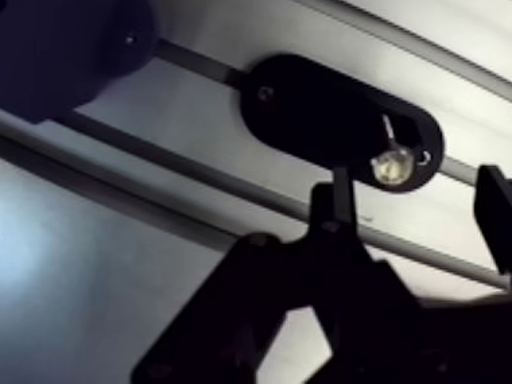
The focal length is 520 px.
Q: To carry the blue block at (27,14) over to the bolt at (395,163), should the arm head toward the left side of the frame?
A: No
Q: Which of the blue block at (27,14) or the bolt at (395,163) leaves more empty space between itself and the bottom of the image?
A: The blue block
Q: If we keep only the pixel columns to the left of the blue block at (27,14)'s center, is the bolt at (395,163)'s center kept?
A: No
